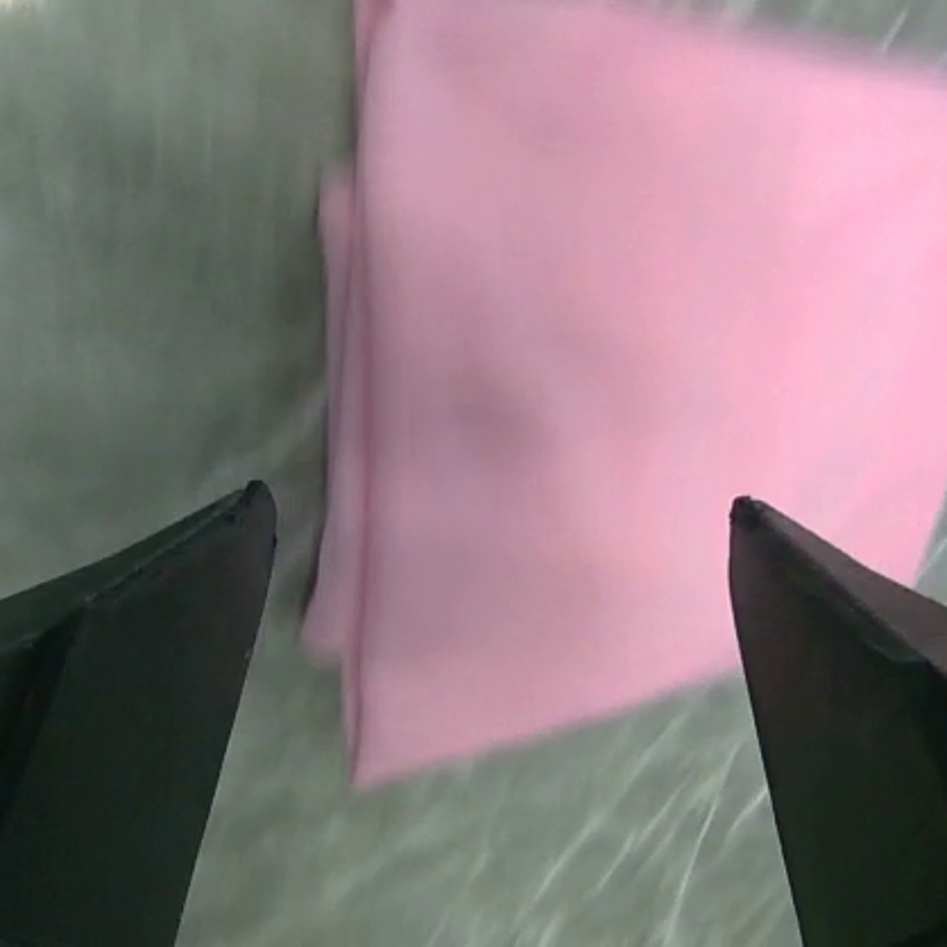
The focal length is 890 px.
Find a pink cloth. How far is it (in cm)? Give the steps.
Location: (664, 266)
Endpoints: (552, 729), (709, 26)
Span in the image = sqrt((709 - 552)^2 + (729 - 26)^2) = 720 px
Real span ≈ 21.4 cm
Depth = focal length * real span / span in the image = 890 * 21.4 / 720 = 26.5 cm
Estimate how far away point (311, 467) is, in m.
0.230
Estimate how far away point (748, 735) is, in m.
0.367
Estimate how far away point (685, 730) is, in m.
0.344
